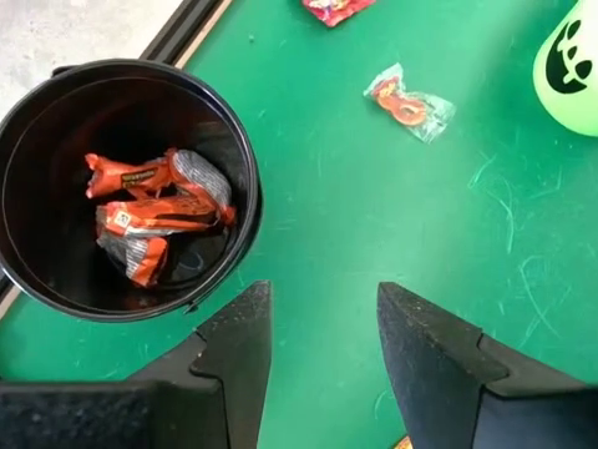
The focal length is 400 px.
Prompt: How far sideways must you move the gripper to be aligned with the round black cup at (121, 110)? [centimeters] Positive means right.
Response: -12.2

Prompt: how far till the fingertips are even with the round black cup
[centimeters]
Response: 17.9

